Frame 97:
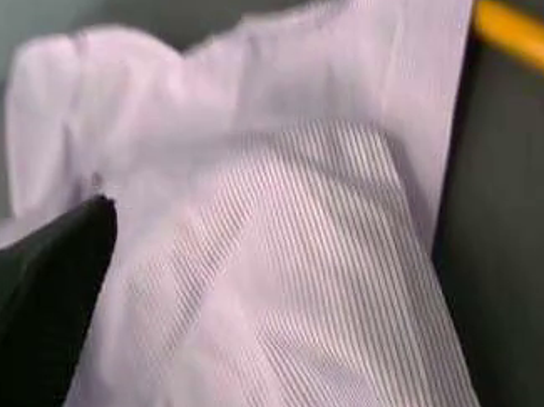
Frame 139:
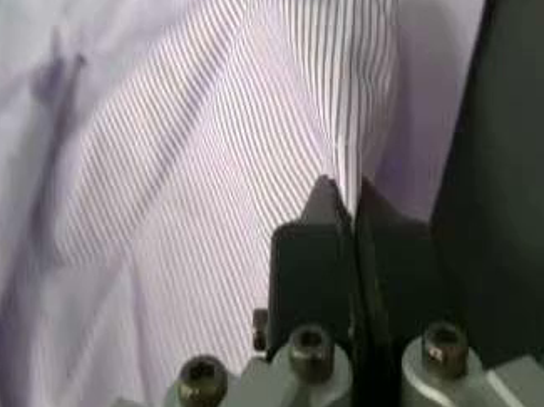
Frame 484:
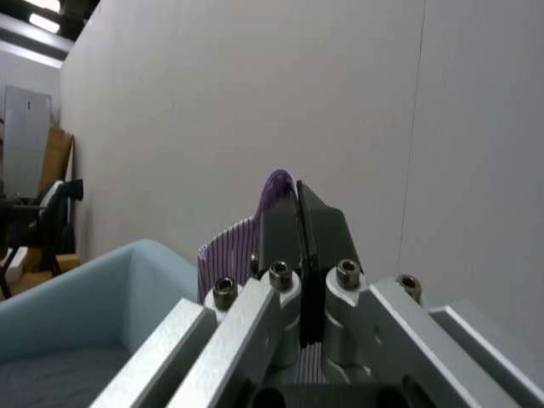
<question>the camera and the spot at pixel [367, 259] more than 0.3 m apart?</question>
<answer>Yes.</answer>
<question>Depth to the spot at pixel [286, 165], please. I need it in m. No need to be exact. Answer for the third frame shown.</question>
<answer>0.77 m.</answer>
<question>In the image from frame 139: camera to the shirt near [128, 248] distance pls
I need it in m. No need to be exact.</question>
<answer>0.23 m.</answer>
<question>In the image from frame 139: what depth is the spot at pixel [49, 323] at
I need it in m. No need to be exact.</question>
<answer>0.23 m.</answer>
